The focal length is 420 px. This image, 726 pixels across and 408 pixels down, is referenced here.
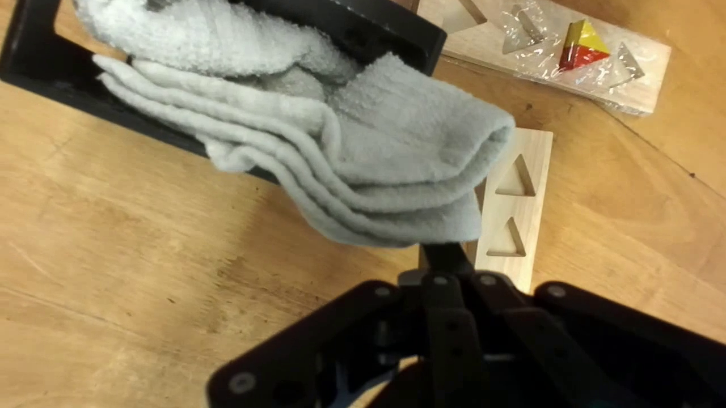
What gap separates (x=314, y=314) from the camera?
109 mm

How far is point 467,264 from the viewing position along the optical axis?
14.1cm

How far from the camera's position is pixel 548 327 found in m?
0.10

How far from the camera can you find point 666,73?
351mm

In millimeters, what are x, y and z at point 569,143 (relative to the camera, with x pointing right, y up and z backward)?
(167, 51, -339)

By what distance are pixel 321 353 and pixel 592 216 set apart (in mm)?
334

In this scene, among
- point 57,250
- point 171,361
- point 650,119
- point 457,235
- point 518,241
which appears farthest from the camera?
point 650,119

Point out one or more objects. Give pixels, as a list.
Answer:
- towel (408,130)

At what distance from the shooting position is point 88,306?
0.882 ft

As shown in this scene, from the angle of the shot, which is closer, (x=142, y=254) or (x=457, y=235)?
(x=457, y=235)

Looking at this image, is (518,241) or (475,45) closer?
(475,45)

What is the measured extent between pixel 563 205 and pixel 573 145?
4.9cm

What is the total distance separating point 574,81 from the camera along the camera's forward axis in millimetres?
312

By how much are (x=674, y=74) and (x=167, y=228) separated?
420mm

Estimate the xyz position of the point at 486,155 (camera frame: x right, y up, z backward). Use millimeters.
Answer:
(42, 17, -143)

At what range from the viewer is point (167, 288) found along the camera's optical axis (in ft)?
0.92

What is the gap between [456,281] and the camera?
0.13m

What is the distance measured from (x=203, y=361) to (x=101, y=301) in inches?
3.09
